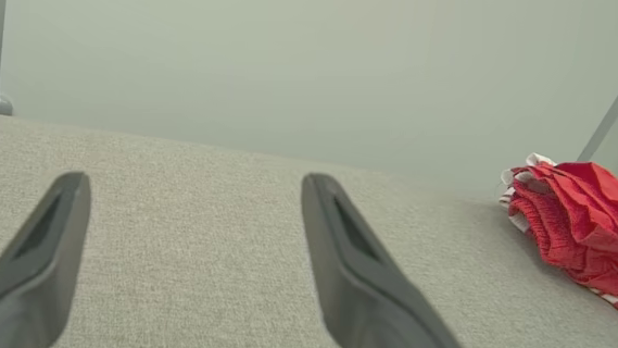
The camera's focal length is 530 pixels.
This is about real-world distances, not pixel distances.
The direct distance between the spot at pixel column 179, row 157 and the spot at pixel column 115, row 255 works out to 16 cm.
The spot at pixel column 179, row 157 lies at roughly 44 cm from the camera.
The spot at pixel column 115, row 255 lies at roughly 29 cm from the camera.
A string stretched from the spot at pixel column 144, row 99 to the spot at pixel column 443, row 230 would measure 44 cm.
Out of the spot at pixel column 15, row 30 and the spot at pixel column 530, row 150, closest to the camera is the spot at pixel column 15, row 30.
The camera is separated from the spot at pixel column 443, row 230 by 47 cm.
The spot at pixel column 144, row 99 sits 71 cm from the camera.
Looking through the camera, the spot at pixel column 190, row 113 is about 74 cm away.
